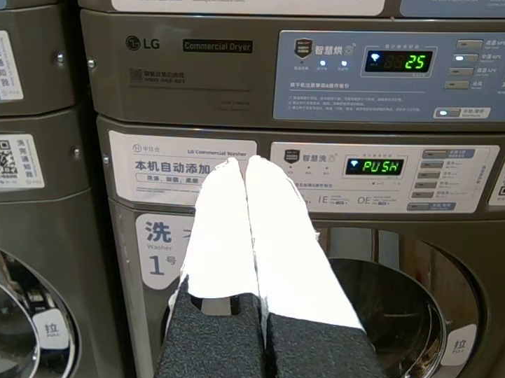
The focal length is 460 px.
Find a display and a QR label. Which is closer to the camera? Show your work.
Display: at (383, 61), depth ≈ 50.2 cm
QR label: at (0, 155), depth ≈ 62.3 cm
Comparison: 50.2 < 62.3
Closer to the camera: display
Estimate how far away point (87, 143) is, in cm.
65.6
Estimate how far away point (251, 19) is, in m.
0.486
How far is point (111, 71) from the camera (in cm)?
54.2
